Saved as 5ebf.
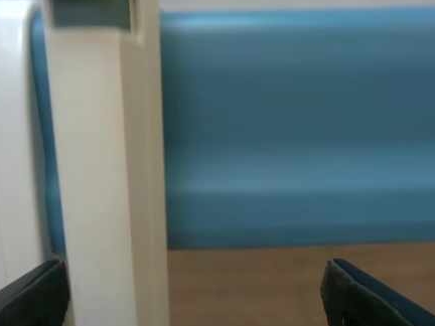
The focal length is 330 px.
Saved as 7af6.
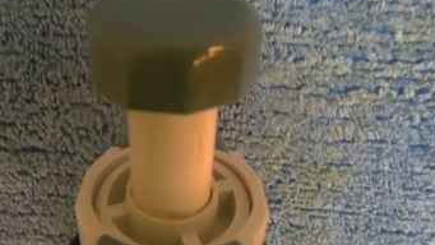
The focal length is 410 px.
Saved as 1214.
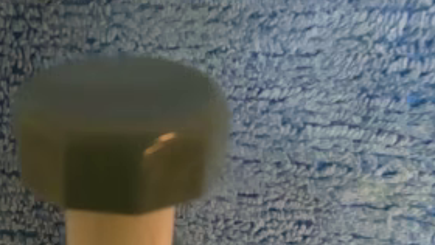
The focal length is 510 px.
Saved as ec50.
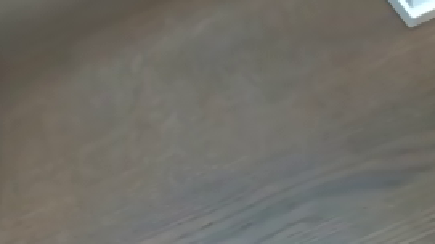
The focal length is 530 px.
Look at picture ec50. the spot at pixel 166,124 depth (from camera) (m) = 0.303
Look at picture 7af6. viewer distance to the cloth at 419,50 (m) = 0.103
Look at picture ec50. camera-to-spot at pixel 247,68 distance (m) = 0.309
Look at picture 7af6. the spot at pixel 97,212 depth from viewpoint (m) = 0.081
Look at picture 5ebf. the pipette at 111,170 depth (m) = 0.075
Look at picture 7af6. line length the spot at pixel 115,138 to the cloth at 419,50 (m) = 0.075
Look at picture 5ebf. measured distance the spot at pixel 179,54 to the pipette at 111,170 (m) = 0.037
